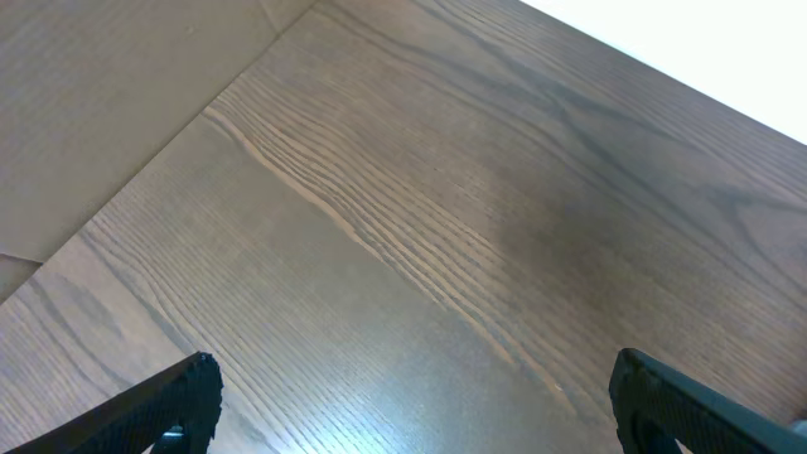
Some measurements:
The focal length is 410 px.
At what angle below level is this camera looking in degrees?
70 deg
